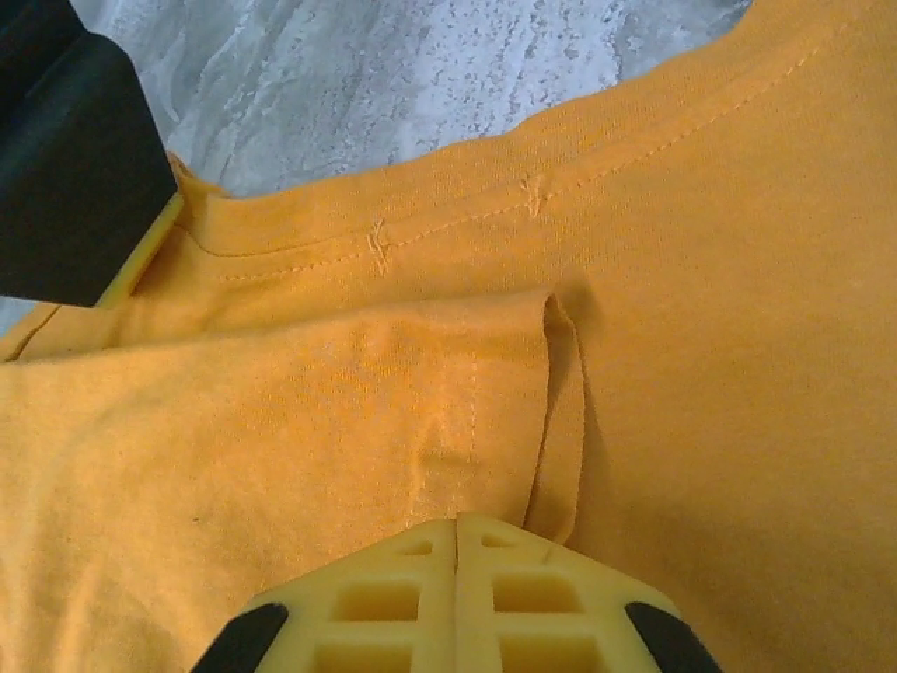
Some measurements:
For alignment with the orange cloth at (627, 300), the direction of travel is right.
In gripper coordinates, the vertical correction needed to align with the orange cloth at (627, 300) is 3 centimetres up.
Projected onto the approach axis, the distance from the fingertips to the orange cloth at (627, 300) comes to 3 centimetres.
